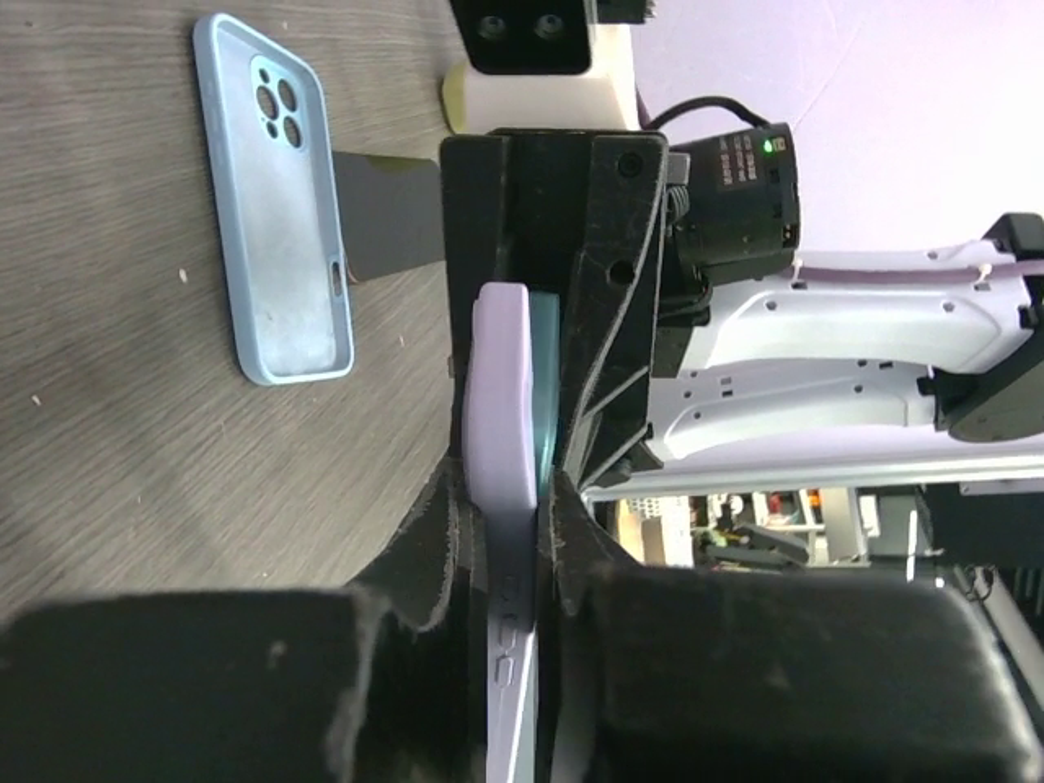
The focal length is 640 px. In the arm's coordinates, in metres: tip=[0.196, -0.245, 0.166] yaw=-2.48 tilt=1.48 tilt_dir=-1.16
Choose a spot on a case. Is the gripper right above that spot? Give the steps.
Case: pixel (498, 392)
Spot straight below the gripper: (40, 525)
Offset right in the image ≈ -0.035 m (as if seen from straight overhead; perspective puts the point's pixel right of the landing spot)
Offset up in the image ≈ 0.004 m
Image right, in the arm's axes = (cos(yaw), sin(yaw)) = (cos(-2.48), sin(-2.48)) = (-0.789, -0.614)
Image up, in the arm's axes = (-sin(yaw), cos(yaw)) = (0.614, -0.789)
Move = offset right * image right + offset up * image up = -0.035 * (-0.789, -0.614) + 0.004 * (0.614, -0.789) = (0.030, 0.018) m
New position = tip + move = (0.196, -0.245) + (0.030, 0.018) = (0.226, -0.227) m
Distance to move = sqrt(0.030^2 + 0.018^2) = 0.035 m
Lined up (within 0.02 m)? 0.035 >= 0.02, so no
